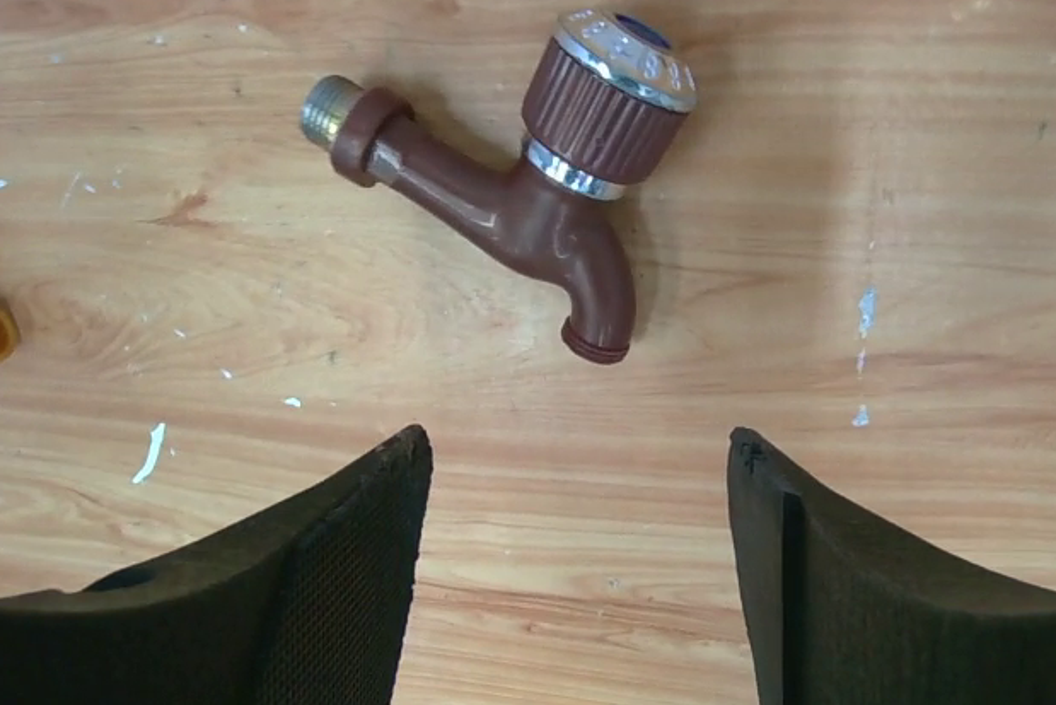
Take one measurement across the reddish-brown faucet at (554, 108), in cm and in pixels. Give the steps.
Real span ~ 7.0 cm
Opposite edges: (460, 233), (625, 15)
Apparent span = sqrt((625 - 460)**2 + (233 - 15)**2) = 273 px
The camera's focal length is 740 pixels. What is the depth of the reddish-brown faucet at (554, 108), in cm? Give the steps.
Depth = focal length * real span / apparent span = 740 * 7.0 / 273 = 19.0 cm
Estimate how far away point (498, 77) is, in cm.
20.5
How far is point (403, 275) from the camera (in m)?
0.231
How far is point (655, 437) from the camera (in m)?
0.232
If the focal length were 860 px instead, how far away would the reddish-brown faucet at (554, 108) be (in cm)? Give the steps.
Depth = focal length * real span / apparent span = 860 * 7.0 / 273 = 22.1 cm
